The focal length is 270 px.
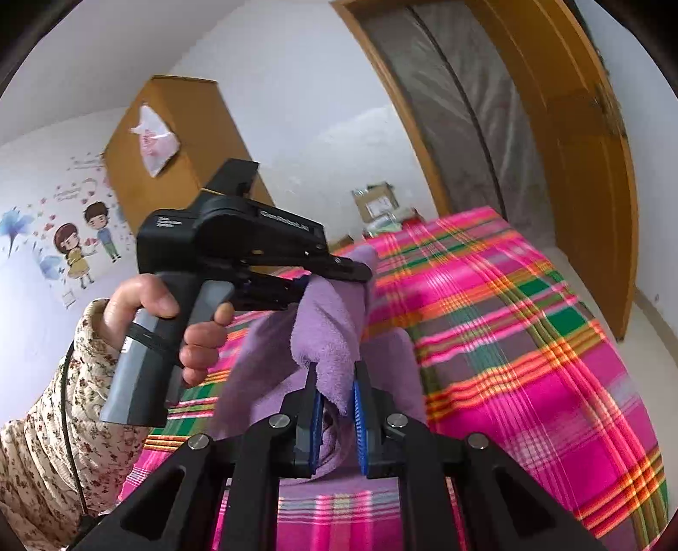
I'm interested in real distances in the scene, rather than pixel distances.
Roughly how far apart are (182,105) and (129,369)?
157.9cm

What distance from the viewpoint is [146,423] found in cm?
10.3

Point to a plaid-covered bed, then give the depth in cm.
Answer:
[534, 342], 19.3 cm

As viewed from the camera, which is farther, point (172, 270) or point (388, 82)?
point (388, 82)

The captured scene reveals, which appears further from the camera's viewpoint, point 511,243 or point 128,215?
point 128,215

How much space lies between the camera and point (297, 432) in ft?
0.236

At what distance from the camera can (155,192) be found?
1.200 meters

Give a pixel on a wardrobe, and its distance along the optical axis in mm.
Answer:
[177, 140], 1020 mm

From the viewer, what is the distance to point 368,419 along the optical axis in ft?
0.254

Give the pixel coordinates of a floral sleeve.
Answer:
[44,450]

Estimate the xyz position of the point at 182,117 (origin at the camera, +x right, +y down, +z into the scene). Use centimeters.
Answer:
(-83.0, -87.6, 105.6)

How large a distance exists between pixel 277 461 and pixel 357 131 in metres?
1.563

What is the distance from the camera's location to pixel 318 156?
1483 mm

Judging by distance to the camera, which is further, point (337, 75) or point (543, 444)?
point (337, 75)

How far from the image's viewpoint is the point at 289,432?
0.236 ft

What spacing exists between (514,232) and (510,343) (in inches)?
11.48

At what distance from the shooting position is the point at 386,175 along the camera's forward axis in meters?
1.424

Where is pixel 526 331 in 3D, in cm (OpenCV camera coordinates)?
(18.6, 5.1, 21.0)

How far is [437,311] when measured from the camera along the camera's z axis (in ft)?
1.019

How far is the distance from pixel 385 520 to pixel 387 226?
50.90 inches
